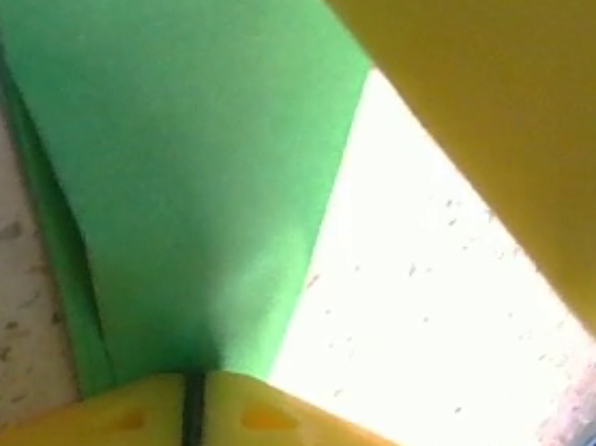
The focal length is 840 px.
Please determine how far apart point [324, 444] and point [97, 421] are. Give it in centimetres.
Answer: 2.1 centimetres.
Estimate how far from the lens point [97, 421] is. Give it in centimetres.
Answer: 7.8 centimetres.
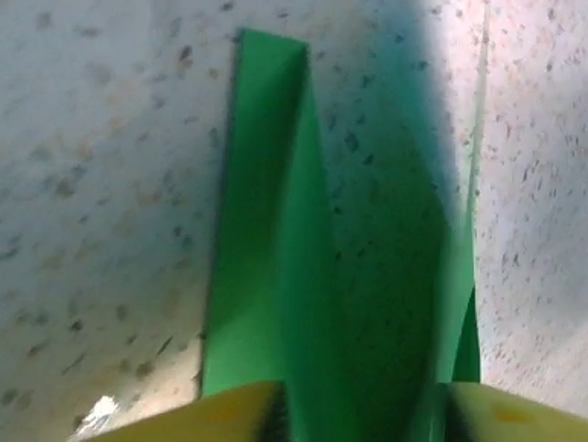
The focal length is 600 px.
Please determine how far apart point [453, 107] and point [104, 401] are. Give it in centimetres.
Answer: 10.5 centimetres.
Estimate how far from the lens point [453, 217] is. Give it in centimetres.
Answer: 16.5 centimetres.
